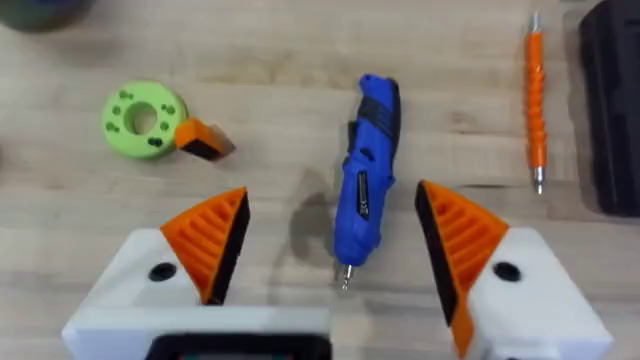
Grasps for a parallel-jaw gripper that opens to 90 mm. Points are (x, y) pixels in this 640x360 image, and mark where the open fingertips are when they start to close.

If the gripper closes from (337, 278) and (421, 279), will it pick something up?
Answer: No

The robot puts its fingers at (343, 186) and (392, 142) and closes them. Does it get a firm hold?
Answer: No

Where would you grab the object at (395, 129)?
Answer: [[331, 178], [401, 188]]

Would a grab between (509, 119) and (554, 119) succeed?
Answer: Yes

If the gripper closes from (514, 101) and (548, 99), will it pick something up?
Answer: Yes

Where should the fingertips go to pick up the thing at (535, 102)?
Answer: [[516, 101], [546, 102]]

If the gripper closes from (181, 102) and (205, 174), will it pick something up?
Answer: Yes

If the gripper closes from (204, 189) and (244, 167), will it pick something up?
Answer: No

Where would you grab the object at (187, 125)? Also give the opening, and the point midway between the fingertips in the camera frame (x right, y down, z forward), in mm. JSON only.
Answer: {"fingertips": [[172, 144], [213, 125]], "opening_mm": 44, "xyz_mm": [-129, -39, 360]}

